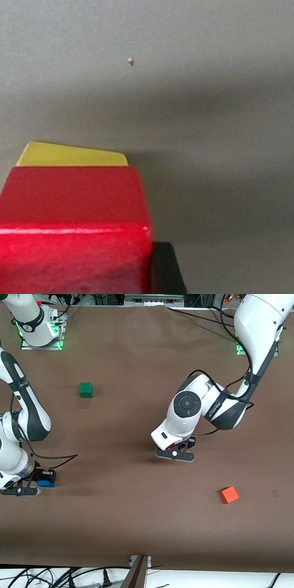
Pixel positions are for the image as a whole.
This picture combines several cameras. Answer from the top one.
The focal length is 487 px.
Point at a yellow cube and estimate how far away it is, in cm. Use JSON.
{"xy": [73, 155], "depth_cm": 22.9}
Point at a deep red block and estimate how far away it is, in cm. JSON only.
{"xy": [68, 260], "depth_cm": 14.4}
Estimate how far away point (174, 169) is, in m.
0.240
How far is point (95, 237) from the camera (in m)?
0.143
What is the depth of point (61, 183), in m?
0.173
